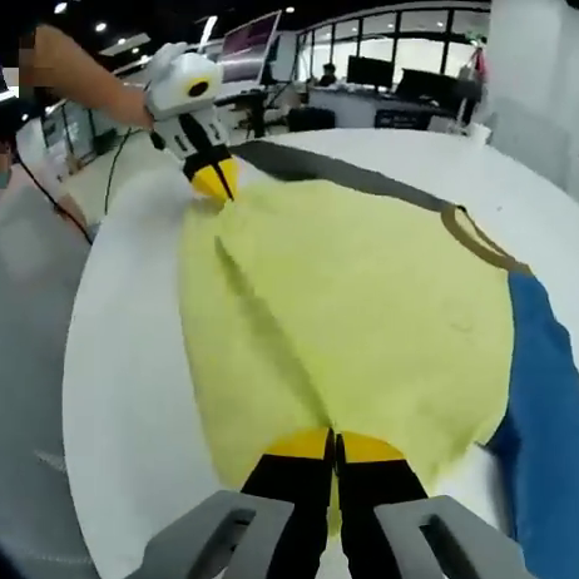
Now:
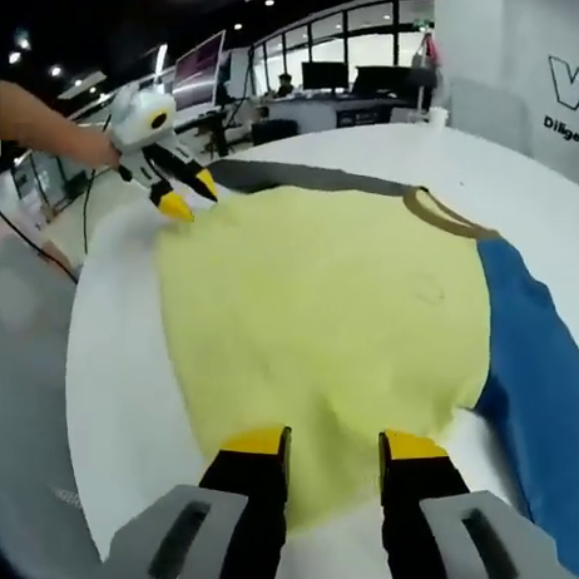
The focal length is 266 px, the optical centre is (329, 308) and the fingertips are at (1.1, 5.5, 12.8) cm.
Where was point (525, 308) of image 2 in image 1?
[546, 351]
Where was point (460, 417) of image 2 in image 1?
[472, 453]
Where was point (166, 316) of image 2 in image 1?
[185, 297]
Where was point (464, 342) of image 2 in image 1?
[486, 378]
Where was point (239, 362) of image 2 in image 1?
[259, 360]
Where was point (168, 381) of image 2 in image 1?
[180, 368]
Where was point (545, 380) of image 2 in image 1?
[554, 425]
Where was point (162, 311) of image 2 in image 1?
[181, 291]
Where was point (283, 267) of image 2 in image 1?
[316, 268]
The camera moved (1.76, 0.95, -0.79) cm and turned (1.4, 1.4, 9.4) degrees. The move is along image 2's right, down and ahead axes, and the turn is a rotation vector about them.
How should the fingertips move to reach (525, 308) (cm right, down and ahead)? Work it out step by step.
Same point in image 1: (546, 351)
Lens distortion: too large to triangulate
Estimated depth: about 17.9 cm
Right of the camera: about 16.5 cm
Down from the camera: about 0.0 cm
From the fingertips = (right, down, depth) - fingertips = (16.5, 0.0, 17.9) - (1.1, 5.5, 12.8) = (15.4, -5.5, 5.1) cm
Between the fingers? no
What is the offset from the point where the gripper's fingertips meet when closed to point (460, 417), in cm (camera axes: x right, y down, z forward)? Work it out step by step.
Same point in image 1: (472, 453)
Lens distortion: too large to triangulate
Estimated depth: about 13.6 cm
Right of the camera: about 7.9 cm
Down from the camera: about 6.6 cm
From the fingertips = (right, down, depth) - fingertips = (7.9, 6.6, 13.6) - (1.1, 5.5, 12.8) = (6.8, 1.1, 0.8) cm
Between the fingers? no
